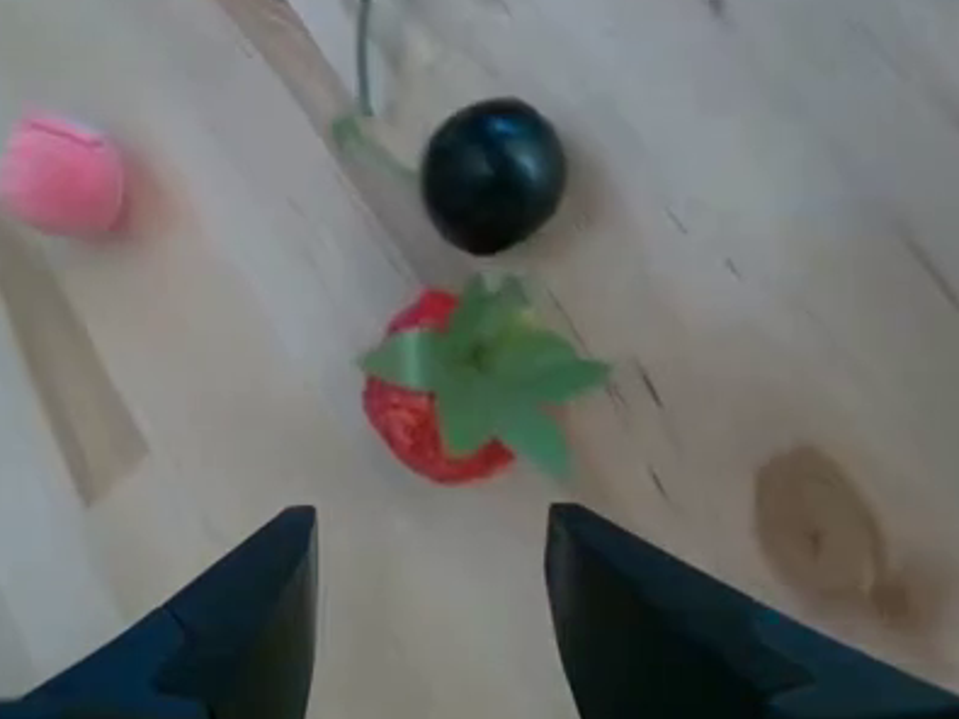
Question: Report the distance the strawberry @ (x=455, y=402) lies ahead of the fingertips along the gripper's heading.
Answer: 0.025 m

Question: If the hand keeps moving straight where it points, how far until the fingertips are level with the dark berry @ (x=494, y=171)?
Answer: 0.031 m

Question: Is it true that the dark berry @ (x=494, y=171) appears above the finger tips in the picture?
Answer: yes

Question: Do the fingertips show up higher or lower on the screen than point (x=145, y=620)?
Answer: higher

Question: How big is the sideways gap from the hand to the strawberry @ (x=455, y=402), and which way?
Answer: 0.004 m right

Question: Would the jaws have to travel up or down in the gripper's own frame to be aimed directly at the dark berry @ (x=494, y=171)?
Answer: up

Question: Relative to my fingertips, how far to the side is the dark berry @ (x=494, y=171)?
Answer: 0.009 m right

